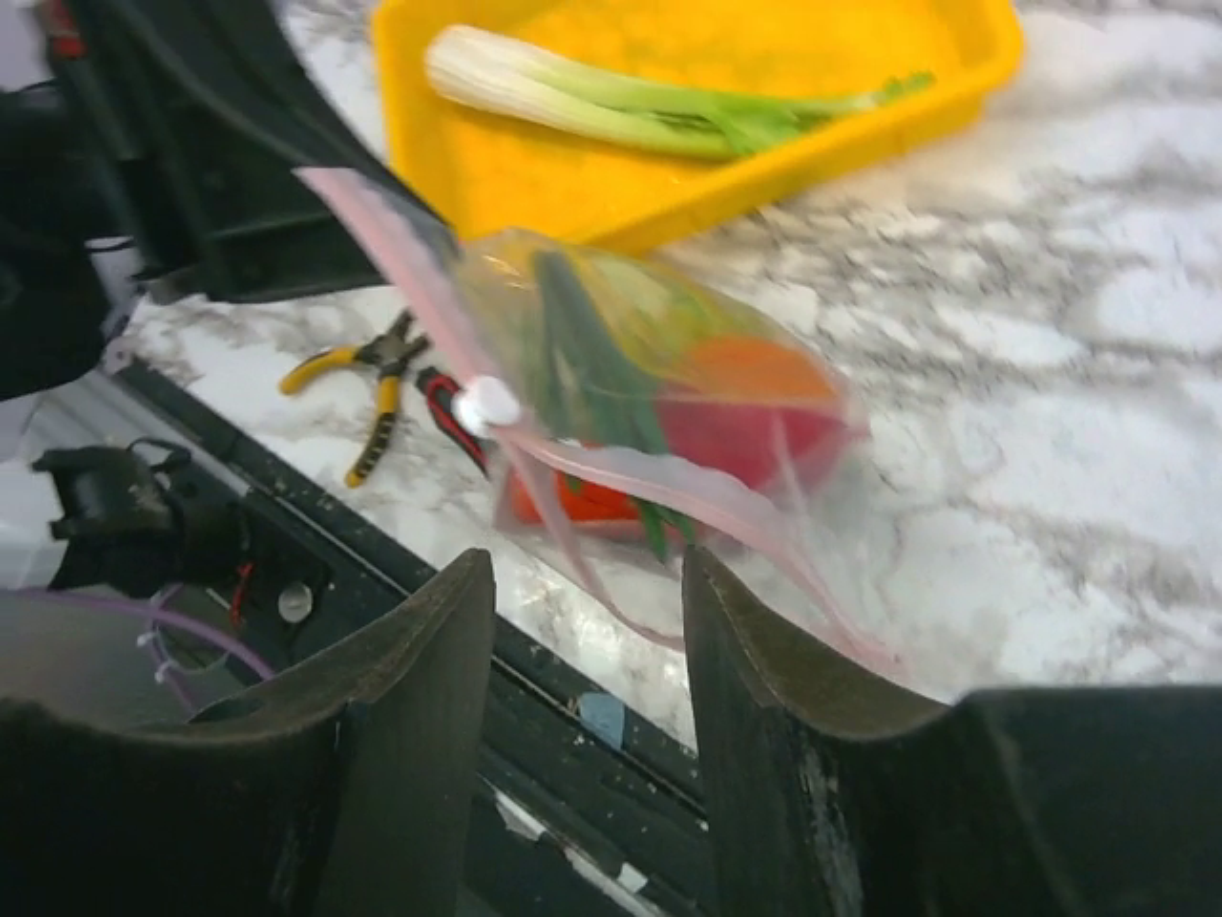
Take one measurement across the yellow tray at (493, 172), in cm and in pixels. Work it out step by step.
Real size ~ 36.5 cm
Edge pixels: (388, 127), (961, 127)
Apparent size = 961 - 388 = 573 px
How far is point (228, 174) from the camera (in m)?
0.230
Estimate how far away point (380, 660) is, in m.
0.089
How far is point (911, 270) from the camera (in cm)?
43.2
